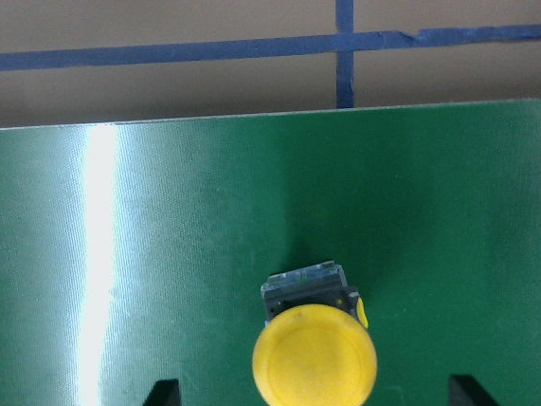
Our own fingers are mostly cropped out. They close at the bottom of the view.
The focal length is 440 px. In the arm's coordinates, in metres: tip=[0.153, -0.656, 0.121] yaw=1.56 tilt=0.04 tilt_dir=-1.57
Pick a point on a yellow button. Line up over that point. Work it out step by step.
Yellow button: pixel (315, 360)
Spot straight below the gripper: (310, 386)
Offset right in the picture: about 0.002 m
Offset up in the picture: about 0.014 m
Picture right, in the arm's axes = (cos(yaw), sin(yaw)) = (cos(1.56), sin(1.56)) = (0.011, 1.000)
Picture up, in the arm's axes = (-sin(yaw), cos(yaw)) = (-1.000, 0.011)
Move = offset right * picture right + offset up * picture up = 0.002 * (0.011, 1.000) + 0.014 * (-1.000, 0.011) = (-0.014, 0.002) m
New position = tip + move = (0.153, -0.656) + (-0.014, 0.002) = (0.139, -0.654) m
Length of the move = sqrt((-0.014)^2 + 0.002^2) = 0.014 m
Lined up before moving (within 0.02 m)? 0.014 < 0.02, so yes
